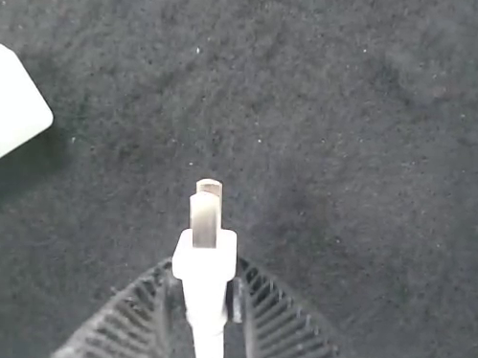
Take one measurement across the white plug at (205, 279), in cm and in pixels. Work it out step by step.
Physical size ≈ 1.4 cm
Edges: (180, 279), (232, 279)
Size in pixels = 232 − 180 = 52 px
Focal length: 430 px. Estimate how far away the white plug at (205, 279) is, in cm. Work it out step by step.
Depth = focal length × physical size / size in pixels = 430 × 1.4 / 52 = 11.6 cm
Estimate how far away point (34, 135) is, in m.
0.152
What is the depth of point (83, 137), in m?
0.153
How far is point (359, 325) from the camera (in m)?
0.158
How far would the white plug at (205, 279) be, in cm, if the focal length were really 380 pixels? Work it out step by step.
Depth = focal length × physical size / size in pixels = 380 × 1.4 / 52 = 10.2 cm
